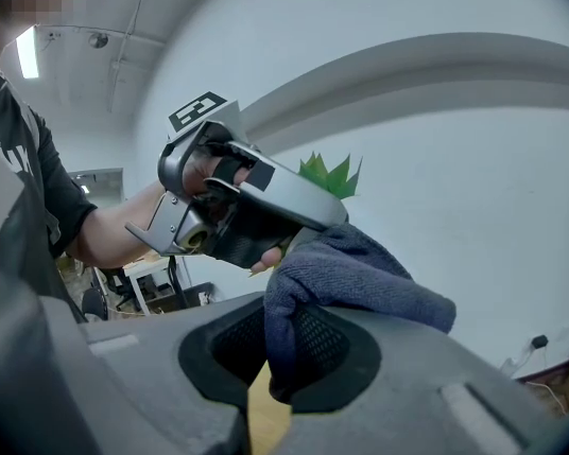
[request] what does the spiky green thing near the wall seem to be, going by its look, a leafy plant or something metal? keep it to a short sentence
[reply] it looks like it's made of leaves, either real or artificial.
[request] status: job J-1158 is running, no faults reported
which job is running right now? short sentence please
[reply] the job running is J-1158.
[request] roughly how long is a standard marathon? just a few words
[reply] about 42.2 kilometres
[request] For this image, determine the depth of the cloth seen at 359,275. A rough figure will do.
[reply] around 9 centimeters
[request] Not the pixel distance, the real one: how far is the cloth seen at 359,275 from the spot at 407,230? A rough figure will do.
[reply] around 50 centimeters
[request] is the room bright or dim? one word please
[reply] bright
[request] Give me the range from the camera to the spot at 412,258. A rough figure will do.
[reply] around 45 centimeters
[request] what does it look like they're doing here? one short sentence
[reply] someone seems to be handling a dark blue cloth with hand-held grippers.
